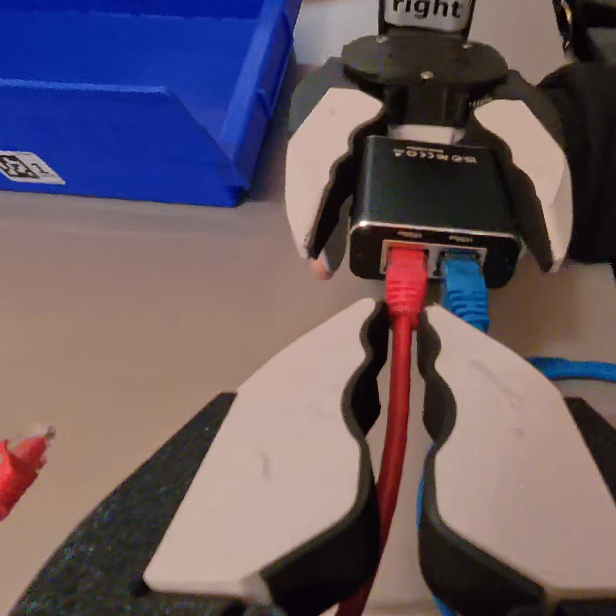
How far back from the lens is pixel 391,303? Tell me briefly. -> Close to 139 millimetres.
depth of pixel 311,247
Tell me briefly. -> Looks like 164 millimetres.
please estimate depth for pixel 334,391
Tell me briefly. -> 94 millimetres.
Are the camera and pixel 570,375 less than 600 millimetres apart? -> Yes
